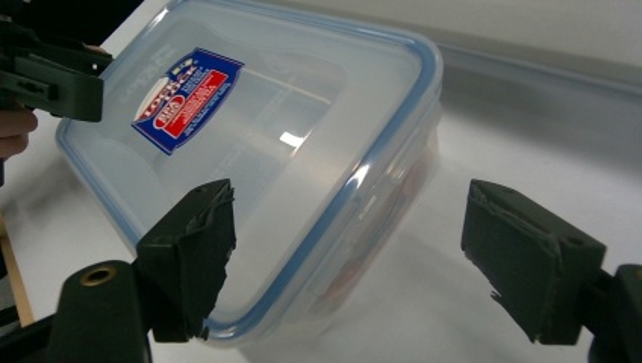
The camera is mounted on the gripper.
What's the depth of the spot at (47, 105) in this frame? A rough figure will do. about 17 centimetres
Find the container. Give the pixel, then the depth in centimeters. (303, 136), 12 centimetres
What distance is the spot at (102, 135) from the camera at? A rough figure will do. about 17 centimetres
